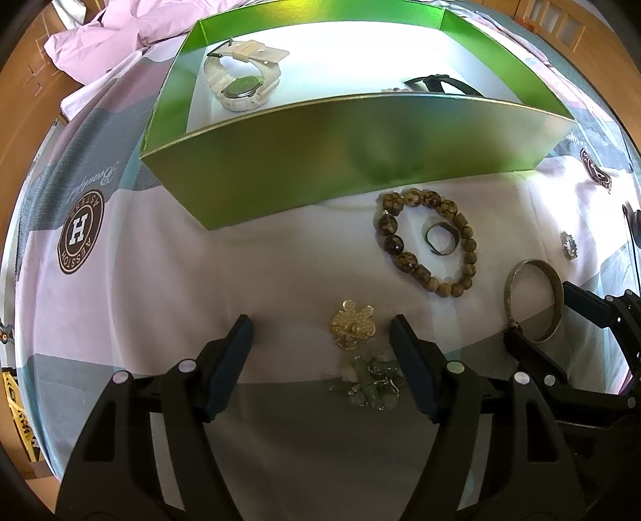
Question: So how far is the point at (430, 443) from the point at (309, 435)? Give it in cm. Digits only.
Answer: 6.9

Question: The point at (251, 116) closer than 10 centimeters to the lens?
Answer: yes

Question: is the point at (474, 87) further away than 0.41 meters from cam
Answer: no

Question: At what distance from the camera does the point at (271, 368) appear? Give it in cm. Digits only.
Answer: 11.4

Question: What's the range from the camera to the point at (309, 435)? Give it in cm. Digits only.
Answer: 10.2

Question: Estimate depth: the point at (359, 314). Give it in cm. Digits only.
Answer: 11.7

